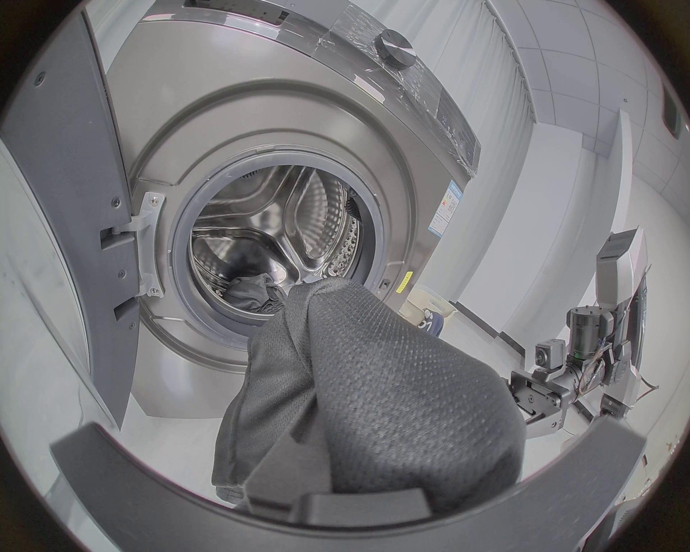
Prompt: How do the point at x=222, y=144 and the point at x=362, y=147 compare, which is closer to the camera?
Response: the point at x=222, y=144

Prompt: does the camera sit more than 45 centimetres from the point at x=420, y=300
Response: yes

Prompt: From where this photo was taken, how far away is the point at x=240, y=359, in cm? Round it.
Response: 30 centimetres

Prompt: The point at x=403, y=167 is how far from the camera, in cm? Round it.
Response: 25 centimetres

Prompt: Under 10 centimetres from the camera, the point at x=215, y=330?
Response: no

